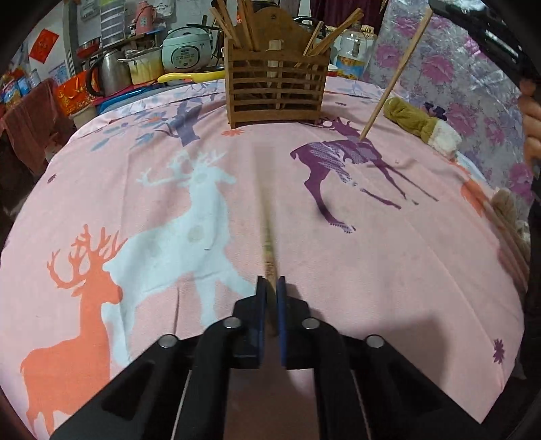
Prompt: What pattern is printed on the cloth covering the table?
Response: It has deer silhouettes in colors such as orange, pale blue and purple.

Prompt: 200mm — is the wooden chopstick seen at 269,244 closer than that to the camera? (Y/N)
Response: Y.

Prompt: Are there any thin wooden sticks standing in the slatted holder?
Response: Yes, several thin wooden sticks are standing in it.

Prompt: 300mm — is the pink deer-print tablecloth seen at 406,271 closer than that to the camera? (Y/N)
Response: Y.

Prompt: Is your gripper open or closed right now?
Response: Nearly closed

